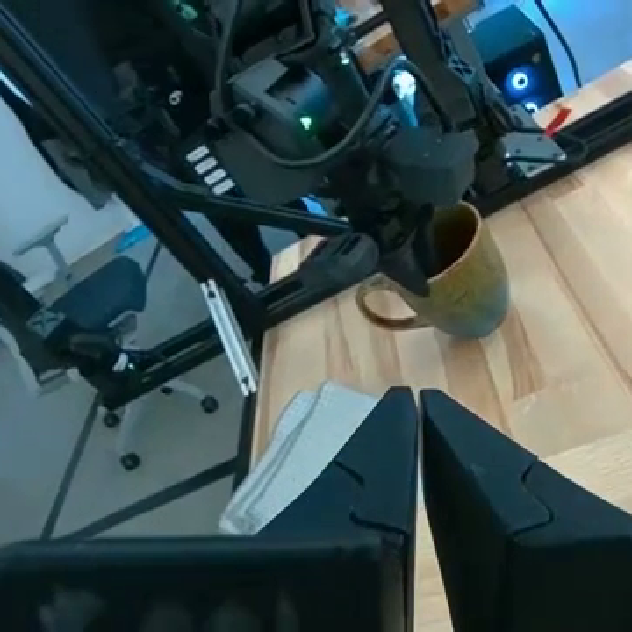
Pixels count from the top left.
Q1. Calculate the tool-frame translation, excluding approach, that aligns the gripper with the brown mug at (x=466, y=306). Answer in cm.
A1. Shift 7.2cm right and 12.1cm down.

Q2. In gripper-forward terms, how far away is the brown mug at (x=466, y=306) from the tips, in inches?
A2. 15.7in ahead.

